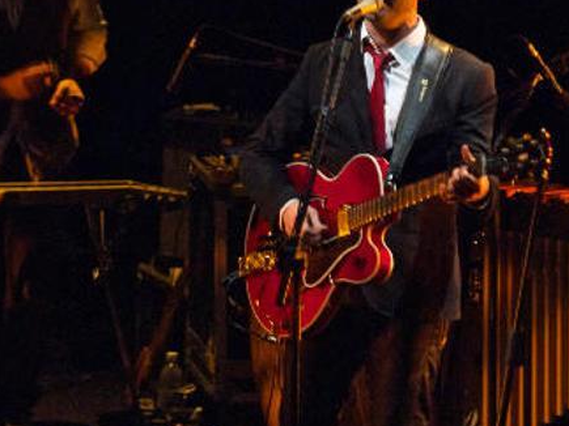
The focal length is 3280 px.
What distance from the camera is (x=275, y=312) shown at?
30.8ft

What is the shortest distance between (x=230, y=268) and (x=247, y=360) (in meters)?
0.38

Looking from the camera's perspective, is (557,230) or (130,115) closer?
(557,230)

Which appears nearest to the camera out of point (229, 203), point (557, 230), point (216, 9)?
point (557, 230)

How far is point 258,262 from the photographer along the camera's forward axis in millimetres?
9467

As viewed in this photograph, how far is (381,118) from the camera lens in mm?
8807

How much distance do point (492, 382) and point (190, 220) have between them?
8.79 feet

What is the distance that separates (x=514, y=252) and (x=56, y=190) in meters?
2.25

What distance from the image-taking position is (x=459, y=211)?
1048 centimetres

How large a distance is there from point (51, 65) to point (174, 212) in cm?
247

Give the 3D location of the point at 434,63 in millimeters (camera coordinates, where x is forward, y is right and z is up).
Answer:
(8771, 402, 401)

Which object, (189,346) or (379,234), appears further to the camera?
(189,346)

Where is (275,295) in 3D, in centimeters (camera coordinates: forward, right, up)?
(943, -3, -24)

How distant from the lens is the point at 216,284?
1329 centimetres

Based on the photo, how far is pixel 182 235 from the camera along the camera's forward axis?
15.2m

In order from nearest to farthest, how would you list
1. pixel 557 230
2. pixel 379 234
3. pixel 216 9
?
pixel 379 234, pixel 557 230, pixel 216 9

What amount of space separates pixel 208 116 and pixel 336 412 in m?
5.45

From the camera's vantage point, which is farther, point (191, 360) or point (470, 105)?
point (191, 360)

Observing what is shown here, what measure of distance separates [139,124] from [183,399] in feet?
9.34

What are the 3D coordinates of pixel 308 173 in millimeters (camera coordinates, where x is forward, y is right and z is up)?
(9055, 65, 110)

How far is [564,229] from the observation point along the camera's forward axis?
1026 centimetres

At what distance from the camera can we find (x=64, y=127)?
13.2 m

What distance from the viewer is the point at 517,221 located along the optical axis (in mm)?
10728
